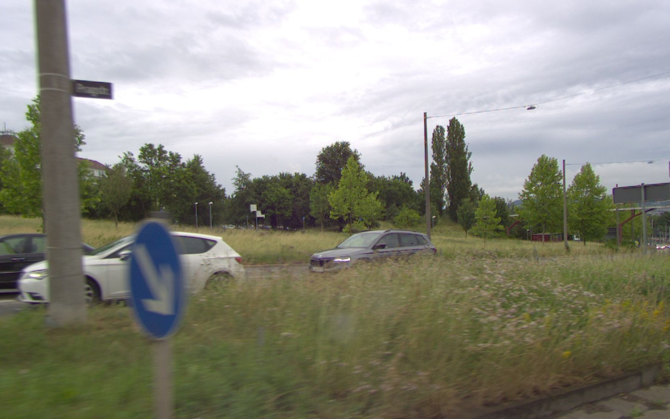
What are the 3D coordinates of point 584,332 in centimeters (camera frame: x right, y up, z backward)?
(220, -105, -392)

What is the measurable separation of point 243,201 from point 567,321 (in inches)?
2780

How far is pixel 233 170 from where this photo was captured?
72.8 m

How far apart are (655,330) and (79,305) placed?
632 centimetres

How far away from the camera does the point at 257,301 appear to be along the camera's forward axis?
17.9 ft

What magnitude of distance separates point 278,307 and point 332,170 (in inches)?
2546

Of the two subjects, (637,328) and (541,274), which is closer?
(637,328)

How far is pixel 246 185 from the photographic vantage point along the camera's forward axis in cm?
7896

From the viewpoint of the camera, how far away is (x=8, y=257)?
30.0ft

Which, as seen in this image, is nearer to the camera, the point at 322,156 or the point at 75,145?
the point at 75,145

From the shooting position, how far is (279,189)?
240 ft

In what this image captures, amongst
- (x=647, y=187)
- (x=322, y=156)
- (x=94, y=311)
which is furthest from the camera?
(x=322, y=156)

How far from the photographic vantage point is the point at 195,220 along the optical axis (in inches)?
2433

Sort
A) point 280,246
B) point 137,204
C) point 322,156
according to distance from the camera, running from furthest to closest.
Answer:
point 322,156 → point 137,204 → point 280,246

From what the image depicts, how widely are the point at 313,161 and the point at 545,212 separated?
3472cm

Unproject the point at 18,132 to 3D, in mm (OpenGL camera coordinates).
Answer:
(-15827, 3691, -20524)

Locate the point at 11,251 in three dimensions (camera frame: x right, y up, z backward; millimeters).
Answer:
(-7932, -970, -9943)

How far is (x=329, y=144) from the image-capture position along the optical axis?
71063 mm

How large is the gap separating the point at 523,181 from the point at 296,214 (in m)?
36.9

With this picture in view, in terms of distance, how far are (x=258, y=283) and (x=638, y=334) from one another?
457cm

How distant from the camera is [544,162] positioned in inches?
2294

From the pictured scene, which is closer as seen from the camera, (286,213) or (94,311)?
(94,311)

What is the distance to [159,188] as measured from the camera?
188 feet
